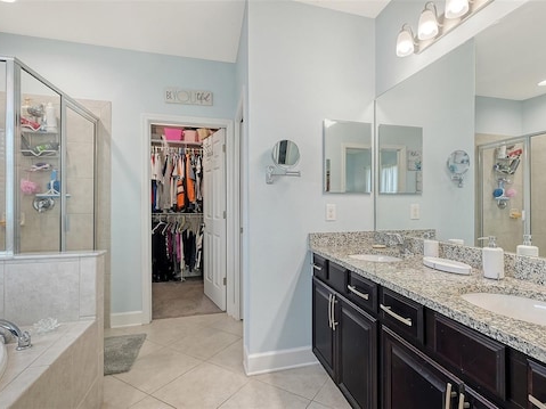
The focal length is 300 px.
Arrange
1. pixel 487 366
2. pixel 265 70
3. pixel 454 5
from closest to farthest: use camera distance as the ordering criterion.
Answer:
1. pixel 487 366
2. pixel 454 5
3. pixel 265 70

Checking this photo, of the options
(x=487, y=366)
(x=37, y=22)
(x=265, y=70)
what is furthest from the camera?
(x=37, y=22)

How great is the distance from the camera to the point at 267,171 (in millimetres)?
2117

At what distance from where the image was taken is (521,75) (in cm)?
122

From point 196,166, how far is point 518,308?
4123mm

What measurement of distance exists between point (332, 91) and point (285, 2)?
2.33 feet

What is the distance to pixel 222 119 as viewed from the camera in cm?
318

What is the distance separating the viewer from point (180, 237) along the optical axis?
4.52m

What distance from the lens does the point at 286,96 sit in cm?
217

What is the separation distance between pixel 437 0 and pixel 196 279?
4.47 metres

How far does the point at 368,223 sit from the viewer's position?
7.61ft

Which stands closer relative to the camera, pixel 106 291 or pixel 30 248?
pixel 30 248

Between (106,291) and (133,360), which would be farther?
(106,291)

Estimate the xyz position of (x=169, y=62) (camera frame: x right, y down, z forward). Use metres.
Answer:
(-1.04, -1.45, 3.12)

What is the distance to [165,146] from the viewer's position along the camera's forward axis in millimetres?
4539

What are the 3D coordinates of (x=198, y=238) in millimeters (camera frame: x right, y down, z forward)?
(-1086, 512, 4536)

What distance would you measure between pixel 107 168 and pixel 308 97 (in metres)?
2.06

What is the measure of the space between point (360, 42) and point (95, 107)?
2.50 m

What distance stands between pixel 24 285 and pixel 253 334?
136 cm

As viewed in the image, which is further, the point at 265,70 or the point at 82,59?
the point at 82,59

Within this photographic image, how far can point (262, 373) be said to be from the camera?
2.10m

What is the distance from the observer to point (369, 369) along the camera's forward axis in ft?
4.45

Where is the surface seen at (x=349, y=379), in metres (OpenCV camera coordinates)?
(0.41, 0.94, 1.56)
